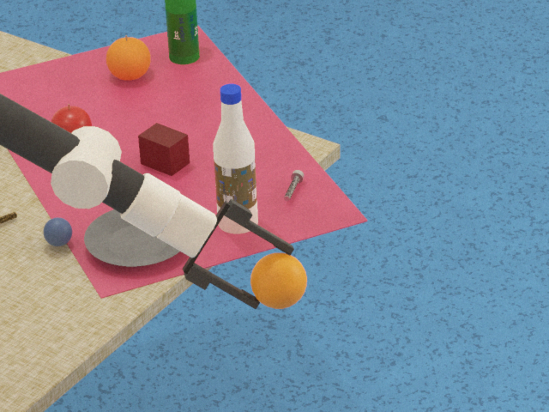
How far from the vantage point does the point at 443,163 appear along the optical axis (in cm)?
425.7

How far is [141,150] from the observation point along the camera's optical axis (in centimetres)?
301.5

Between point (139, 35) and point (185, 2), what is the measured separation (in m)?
1.572

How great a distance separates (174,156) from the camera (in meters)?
2.990

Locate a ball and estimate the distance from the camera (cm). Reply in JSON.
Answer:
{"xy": [57, 232], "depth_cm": 282.9}

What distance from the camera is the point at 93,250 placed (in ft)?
9.255

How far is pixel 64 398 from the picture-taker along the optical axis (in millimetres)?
3642

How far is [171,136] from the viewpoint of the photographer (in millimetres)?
2999

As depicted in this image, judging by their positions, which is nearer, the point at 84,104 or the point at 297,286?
the point at 297,286

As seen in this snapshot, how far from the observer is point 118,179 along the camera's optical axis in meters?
2.475

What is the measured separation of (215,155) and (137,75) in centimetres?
45.9

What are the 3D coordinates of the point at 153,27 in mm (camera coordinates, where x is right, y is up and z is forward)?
(-299, 441, 4807)

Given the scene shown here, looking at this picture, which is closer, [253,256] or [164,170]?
[164,170]

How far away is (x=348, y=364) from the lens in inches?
145.50

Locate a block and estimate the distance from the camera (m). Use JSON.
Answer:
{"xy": [164, 149], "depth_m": 2.981}

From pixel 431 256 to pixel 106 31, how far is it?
122.9cm

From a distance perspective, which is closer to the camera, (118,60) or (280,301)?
(280,301)

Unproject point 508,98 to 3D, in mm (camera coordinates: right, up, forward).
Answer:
(539, 248, 4472)

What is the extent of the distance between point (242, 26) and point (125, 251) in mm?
2036
